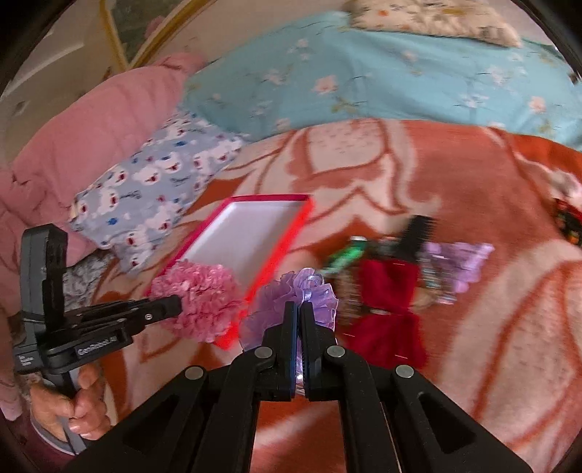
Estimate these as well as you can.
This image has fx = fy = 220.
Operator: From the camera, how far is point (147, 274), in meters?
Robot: 0.421 m
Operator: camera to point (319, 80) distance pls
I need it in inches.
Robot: 17.5 in
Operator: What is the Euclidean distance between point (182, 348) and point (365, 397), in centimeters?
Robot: 29.6 cm
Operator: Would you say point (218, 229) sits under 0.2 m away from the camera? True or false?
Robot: false
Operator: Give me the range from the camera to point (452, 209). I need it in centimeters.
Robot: 29.5 cm
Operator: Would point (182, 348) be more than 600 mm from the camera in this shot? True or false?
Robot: false
